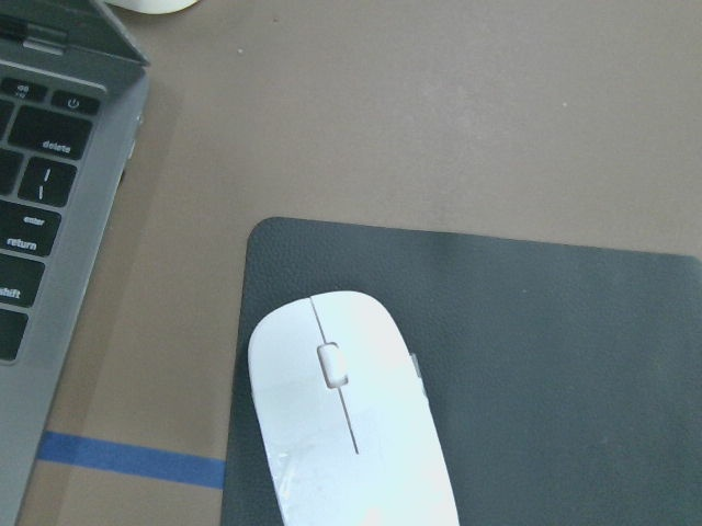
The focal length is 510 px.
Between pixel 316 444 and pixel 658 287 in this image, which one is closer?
pixel 316 444

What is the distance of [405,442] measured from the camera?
0.167m

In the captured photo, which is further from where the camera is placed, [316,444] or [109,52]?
[109,52]

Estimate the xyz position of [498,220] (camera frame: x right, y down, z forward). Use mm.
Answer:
(62, -19, 215)

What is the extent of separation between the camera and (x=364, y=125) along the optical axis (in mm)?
214

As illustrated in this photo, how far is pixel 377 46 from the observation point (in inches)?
8.73

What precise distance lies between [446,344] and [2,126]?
183 millimetres

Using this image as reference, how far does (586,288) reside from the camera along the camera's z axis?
0.703 ft

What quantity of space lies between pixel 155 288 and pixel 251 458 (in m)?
0.072

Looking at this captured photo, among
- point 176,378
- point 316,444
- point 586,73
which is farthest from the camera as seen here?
point 586,73

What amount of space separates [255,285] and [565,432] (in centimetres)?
13.5

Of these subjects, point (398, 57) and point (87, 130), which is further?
point (398, 57)

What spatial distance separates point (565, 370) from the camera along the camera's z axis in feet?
0.676

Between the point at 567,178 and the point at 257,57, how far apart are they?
14.3 cm

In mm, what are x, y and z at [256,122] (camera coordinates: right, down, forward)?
(-39, -58, 207)

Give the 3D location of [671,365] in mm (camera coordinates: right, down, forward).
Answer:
(136, 42, 214)

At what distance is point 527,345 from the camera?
20.6cm

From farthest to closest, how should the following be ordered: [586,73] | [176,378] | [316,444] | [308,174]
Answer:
[586,73]
[308,174]
[176,378]
[316,444]

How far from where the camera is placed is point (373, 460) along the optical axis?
0.164m

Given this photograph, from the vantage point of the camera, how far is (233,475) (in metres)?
0.181

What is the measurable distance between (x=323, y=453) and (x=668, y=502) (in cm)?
14.6

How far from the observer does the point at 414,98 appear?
0.721 ft

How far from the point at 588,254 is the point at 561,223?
0.058 ft
